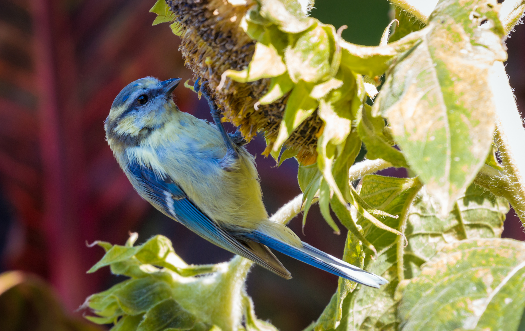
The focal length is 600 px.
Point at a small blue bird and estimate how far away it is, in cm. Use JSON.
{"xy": [205, 178], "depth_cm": 18.7}
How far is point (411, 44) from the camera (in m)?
0.102
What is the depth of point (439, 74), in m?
0.097
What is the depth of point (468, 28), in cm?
9.9
